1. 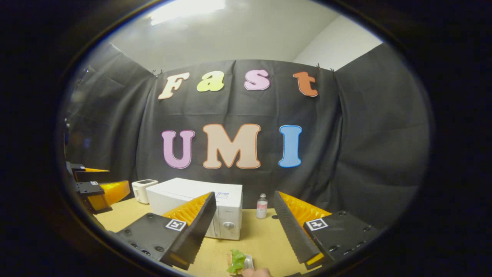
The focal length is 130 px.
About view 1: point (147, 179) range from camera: 76.4 cm
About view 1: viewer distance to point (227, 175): 75.6 cm
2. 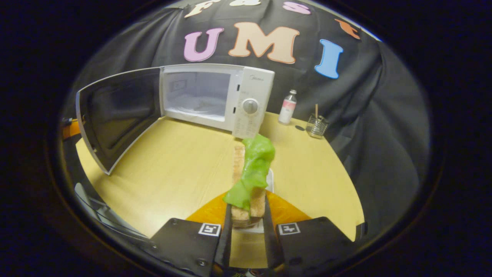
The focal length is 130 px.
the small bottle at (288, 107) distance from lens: 54.2 cm
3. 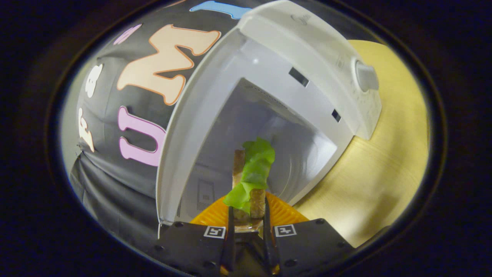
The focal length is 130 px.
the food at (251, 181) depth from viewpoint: 11.1 cm
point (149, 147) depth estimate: 39.7 cm
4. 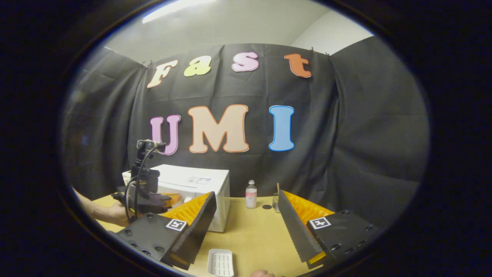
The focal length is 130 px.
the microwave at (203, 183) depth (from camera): 42.6 cm
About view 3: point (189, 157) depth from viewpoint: 10.1 cm
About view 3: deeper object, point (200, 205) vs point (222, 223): Point (200, 205)
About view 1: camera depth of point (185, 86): 82.6 cm
